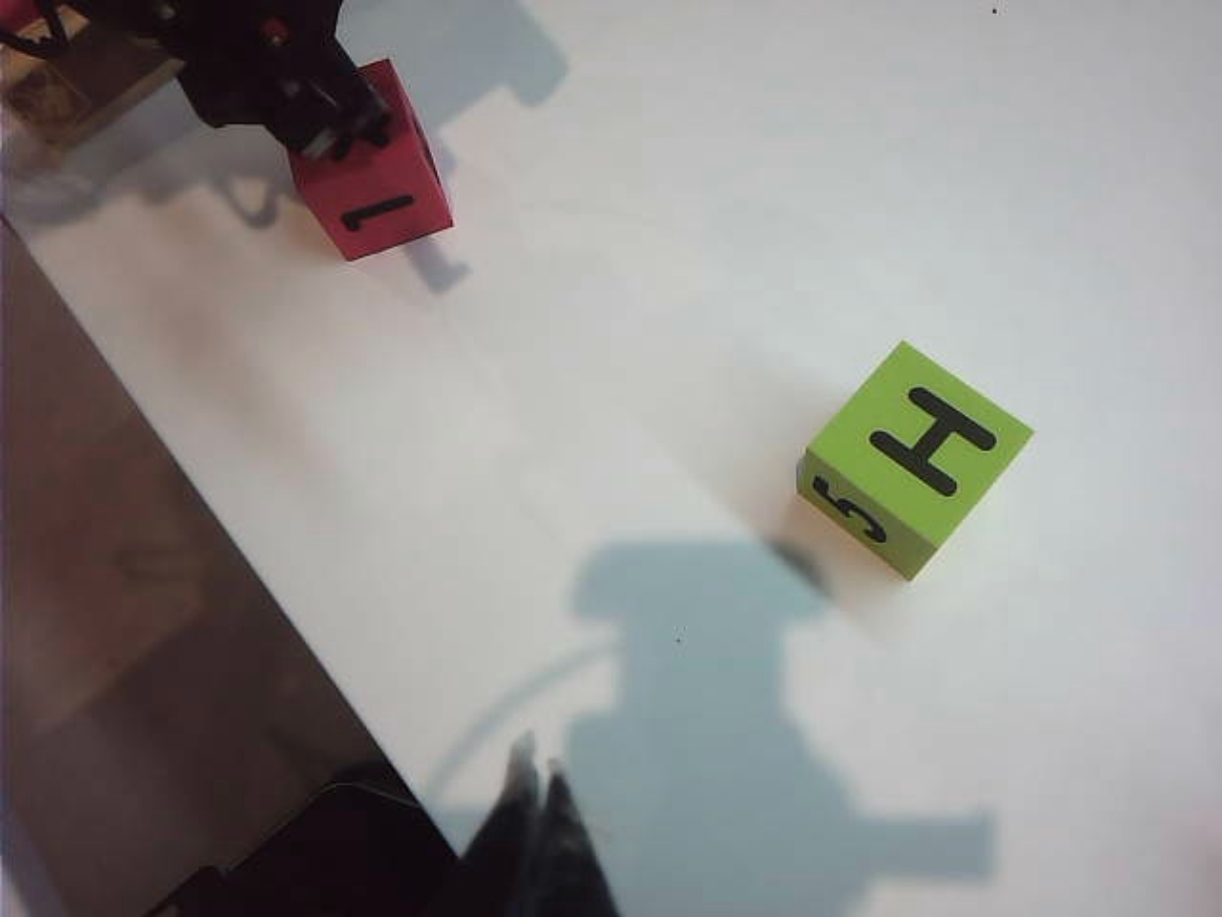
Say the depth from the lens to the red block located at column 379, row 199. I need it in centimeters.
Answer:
approx. 35.9 centimeters
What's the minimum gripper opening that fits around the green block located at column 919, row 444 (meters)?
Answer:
approx. 0.050 meters
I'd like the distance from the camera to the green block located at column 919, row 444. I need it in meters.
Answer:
approx. 0.280 meters
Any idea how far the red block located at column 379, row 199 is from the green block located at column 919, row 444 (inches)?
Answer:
approx. 9.2 inches
